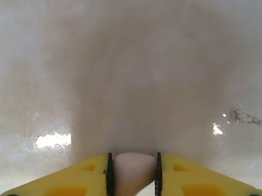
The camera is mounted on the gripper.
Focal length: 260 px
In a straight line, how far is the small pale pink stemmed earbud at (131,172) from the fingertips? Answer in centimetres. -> 0.7
